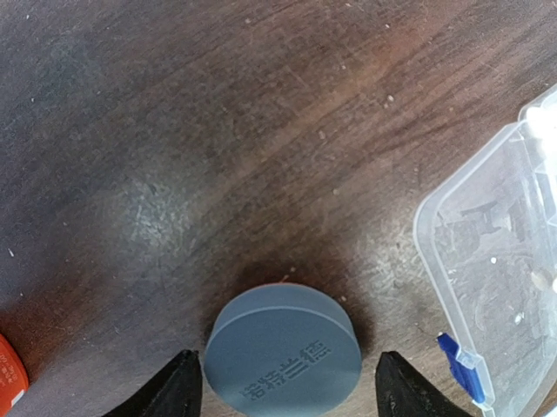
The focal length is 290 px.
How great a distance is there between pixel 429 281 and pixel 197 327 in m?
0.087

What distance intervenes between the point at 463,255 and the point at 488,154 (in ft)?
0.127

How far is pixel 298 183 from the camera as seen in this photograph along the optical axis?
9.0cm

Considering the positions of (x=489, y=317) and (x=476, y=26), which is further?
(x=489, y=317)

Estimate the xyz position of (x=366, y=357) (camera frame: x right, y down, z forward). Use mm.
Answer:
(32, 55, 103)

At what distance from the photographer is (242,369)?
8.3cm

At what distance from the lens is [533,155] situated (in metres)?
0.085

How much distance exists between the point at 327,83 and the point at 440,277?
0.079 meters

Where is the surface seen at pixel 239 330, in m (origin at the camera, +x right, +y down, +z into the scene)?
(-0.014, 0.033, 0.080)

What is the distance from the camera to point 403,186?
9.0 centimetres

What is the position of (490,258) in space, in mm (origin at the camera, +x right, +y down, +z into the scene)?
(80, 16, 95)

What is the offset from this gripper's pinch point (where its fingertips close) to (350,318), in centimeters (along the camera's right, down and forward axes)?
(2.2, -1.7, 0.7)

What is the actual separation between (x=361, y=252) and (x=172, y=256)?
0.064 meters

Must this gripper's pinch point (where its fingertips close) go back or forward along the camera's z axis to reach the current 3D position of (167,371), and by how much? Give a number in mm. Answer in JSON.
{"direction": "back", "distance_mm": 18}

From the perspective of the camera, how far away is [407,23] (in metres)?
0.079

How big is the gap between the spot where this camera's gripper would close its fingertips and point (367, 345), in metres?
0.032

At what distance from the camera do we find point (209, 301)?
0.322 ft

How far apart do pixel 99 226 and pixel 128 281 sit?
0.023 meters

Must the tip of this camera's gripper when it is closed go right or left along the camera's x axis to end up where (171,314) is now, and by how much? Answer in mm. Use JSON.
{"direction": "left", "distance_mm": 44}

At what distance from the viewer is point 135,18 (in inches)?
3.06

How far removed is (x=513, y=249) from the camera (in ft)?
0.310

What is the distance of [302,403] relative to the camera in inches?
3.34

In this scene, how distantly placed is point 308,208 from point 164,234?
49 mm
